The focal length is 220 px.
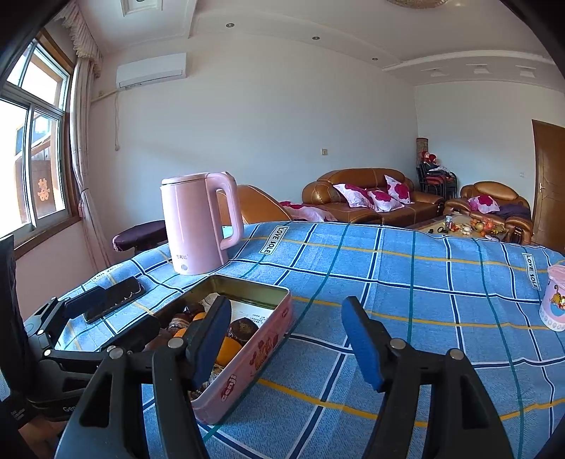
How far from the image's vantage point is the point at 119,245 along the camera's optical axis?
1438mm

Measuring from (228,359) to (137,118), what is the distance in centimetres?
250.5

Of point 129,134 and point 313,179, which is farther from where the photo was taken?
point 313,179

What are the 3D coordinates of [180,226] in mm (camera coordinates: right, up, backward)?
(-221, 36, -423)

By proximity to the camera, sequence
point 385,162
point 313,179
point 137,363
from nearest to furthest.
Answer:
point 137,363 → point 313,179 → point 385,162

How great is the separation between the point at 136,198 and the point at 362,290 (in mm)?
2350

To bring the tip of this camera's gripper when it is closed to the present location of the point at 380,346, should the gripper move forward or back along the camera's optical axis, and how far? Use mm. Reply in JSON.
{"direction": "back", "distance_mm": 51}

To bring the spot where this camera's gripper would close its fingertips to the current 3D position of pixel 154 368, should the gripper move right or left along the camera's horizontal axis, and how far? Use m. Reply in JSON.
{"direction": "left", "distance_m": 0.050}

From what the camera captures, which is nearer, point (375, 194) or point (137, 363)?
point (137, 363)

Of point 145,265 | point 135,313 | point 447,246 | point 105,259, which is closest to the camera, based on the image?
point 135,313

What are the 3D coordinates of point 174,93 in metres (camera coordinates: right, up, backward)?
(-1.194, 1.623, -1.699)

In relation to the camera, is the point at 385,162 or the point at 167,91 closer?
the point at 167,91

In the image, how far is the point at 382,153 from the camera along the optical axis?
3125 millimetres

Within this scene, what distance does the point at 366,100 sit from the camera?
2.752 metres

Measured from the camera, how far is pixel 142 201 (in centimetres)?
190.9

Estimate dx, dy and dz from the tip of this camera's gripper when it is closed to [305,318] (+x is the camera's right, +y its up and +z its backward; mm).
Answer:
(28, -71, -165)

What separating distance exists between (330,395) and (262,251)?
36.0 centimetres

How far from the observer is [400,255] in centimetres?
37.9

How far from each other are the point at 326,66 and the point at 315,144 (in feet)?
4.323

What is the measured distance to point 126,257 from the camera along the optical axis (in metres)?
1.785

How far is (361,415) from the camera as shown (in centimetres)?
14.3

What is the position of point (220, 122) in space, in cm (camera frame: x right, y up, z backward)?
(-71.4, 132.8, -204.4)

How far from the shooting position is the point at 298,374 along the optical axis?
20.4 centimetres

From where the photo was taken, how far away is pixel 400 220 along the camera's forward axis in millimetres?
2229

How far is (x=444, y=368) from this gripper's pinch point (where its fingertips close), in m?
0.096

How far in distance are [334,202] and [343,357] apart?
230.6 centimetres

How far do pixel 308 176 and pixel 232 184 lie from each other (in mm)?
2408
